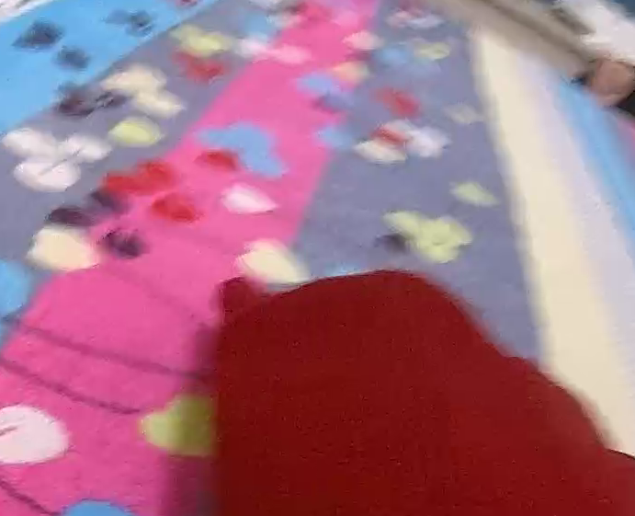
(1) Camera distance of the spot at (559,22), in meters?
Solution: 1.930 meters
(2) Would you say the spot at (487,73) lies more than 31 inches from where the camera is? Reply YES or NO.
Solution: YES
